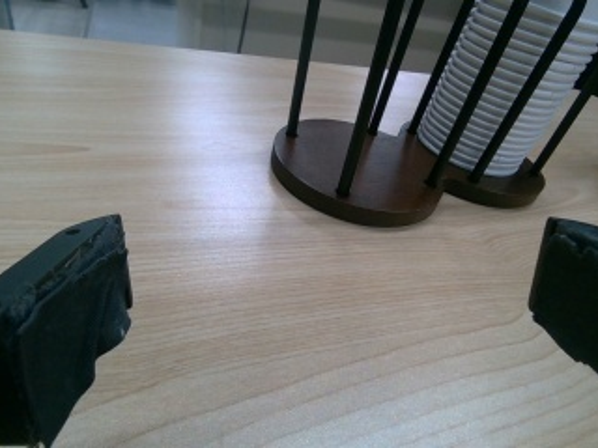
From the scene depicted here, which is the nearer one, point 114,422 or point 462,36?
point 114,422

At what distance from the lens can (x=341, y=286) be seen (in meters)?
0.180

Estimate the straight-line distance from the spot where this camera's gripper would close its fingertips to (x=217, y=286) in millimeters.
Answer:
66

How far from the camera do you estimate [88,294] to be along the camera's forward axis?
0.069 metres

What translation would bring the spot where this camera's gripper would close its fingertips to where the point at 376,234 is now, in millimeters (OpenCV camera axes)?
(35, -2, 103)

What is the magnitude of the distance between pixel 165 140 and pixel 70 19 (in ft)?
9.095

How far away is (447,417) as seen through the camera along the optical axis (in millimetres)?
141

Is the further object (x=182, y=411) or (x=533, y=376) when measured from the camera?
(x=533, y=376)

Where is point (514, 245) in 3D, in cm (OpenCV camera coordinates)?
(12.5, 1.2, 23.8)

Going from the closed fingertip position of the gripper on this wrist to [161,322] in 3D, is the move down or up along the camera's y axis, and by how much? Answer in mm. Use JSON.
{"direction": "down", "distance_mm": 28}

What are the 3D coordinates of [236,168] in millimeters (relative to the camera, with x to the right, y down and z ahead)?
(-37, -32, 236)

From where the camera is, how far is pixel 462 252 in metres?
0.220

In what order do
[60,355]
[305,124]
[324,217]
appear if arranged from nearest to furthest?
[60,355] < [324,217] < [305,124]

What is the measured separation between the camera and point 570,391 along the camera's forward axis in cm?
16.2

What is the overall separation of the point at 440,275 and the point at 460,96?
126mm

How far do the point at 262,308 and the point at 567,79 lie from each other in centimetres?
22.2

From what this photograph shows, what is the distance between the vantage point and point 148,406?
4.75 inches

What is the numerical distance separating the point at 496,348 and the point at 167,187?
170mm

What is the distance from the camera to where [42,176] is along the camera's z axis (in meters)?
0.193

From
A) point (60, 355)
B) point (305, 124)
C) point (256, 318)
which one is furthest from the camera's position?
point (305, 124)

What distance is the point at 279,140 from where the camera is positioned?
0.250 meters

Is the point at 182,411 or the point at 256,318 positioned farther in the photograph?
the point at 256,318

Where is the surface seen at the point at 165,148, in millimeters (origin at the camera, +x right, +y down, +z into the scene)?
(-79, -45, 238)

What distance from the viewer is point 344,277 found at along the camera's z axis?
184 mm

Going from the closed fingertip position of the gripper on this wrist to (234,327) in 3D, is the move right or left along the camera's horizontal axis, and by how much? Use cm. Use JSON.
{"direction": "left", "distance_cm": 3.0}

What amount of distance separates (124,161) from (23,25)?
8.587 ft

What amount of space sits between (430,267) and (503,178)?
117mm
